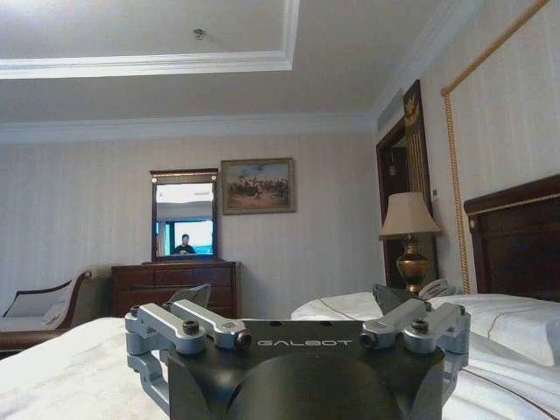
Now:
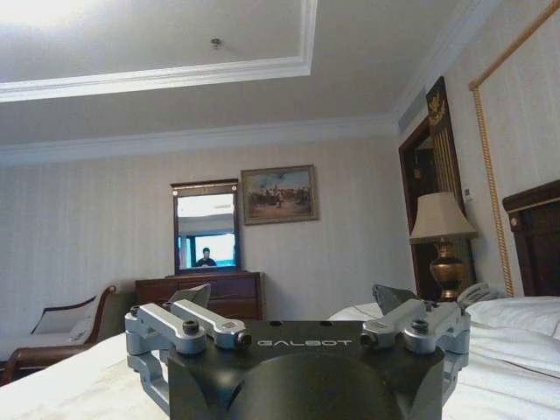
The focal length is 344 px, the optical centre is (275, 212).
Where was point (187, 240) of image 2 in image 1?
[166, 225]
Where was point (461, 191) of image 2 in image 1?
[430, 191]
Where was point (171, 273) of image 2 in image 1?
[149, 260]
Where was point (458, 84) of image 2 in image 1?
[431, 88]
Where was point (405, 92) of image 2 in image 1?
[384, 91]
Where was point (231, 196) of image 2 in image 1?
[210, 185]
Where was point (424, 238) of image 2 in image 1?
[393, 235]
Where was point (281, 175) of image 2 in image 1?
[260, 166]
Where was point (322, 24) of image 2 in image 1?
[304, 21]
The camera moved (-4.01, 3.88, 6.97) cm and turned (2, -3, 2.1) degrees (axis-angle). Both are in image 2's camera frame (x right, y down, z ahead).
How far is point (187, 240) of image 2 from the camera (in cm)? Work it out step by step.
In image 1: (166, 225)
Lens distortion: small
Without the rotation = (166, 225) rotated by (-2, 3, -2.1) degrees = (186, 240)
Disparity in x = 186 - 187 = -1 px, too small to triangulate
Depth: about 362.2 cm
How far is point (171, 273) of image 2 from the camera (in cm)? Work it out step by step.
In image 1: (149, 260)
Lens distortion: small
Without the rotation = (149, 260) rotated by (-2, 3, -2.1) degrees = (170, 276)
Disparity in y = 276 - 273 = 3 px, too small to triangulate
Depth: about 360.2 cm
